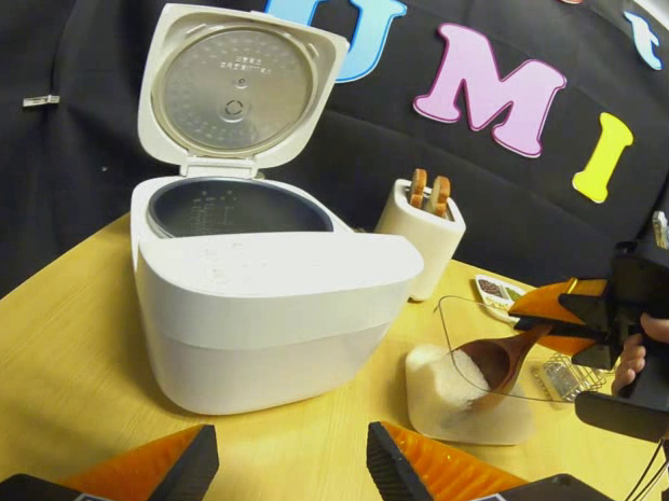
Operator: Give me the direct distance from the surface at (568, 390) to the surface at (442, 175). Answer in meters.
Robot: Just about 0.577 m.
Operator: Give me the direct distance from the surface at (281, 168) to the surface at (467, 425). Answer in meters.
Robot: Just about 0.684 m.
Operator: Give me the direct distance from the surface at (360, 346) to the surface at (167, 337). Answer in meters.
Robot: Just about 0.162 m.
